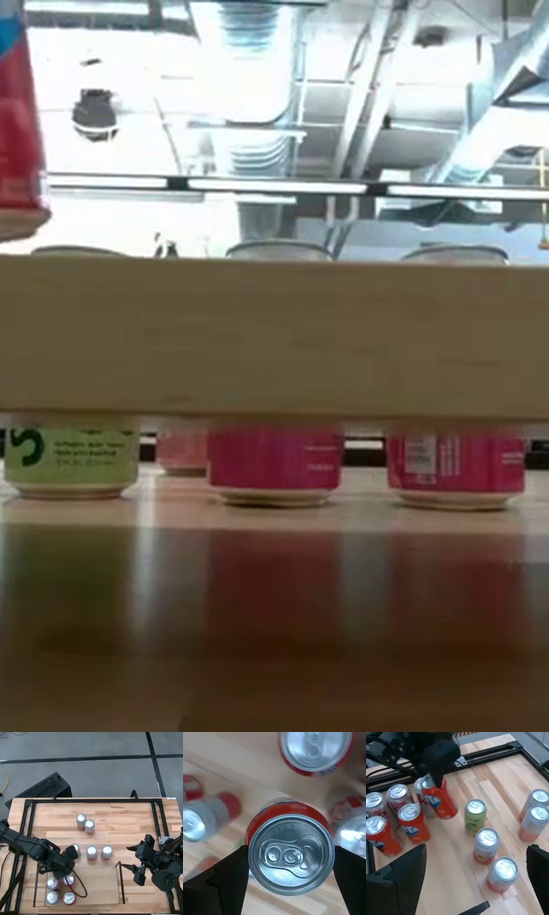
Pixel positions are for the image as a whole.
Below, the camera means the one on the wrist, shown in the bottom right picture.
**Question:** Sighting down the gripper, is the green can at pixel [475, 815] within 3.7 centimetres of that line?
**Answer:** No

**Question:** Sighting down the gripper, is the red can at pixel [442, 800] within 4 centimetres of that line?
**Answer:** No

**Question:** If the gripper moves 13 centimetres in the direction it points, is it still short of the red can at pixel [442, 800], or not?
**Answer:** Yes

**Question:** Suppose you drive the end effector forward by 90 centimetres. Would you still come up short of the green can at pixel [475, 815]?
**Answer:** No

